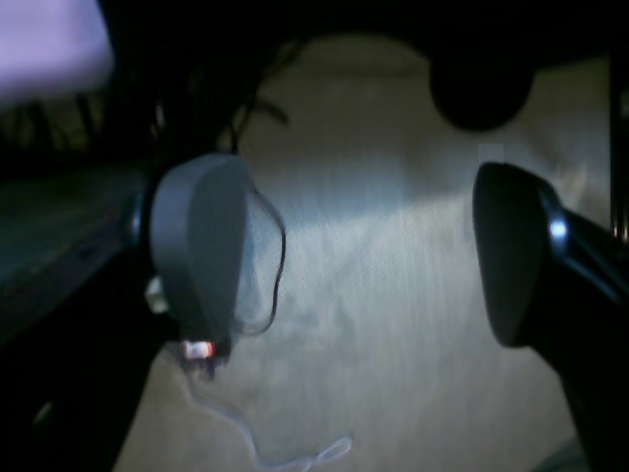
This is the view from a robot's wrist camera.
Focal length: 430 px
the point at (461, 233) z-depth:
84.6 cm
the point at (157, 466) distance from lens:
89.3 cm
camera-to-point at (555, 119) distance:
77.5 cm
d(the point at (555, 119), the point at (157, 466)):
103.7 cm
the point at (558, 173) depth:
80.5 cm
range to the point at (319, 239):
82.9 cm
